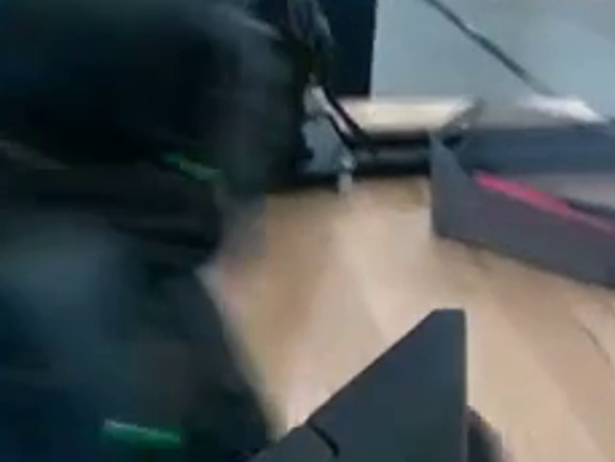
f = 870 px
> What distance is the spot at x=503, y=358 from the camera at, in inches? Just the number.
22.5
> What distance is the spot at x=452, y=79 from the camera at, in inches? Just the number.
140.4
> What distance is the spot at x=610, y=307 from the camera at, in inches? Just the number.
24.7
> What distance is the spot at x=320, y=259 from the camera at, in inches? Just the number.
26.8
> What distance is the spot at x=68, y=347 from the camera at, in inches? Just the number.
7.6
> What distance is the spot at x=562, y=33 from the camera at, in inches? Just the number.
173.0
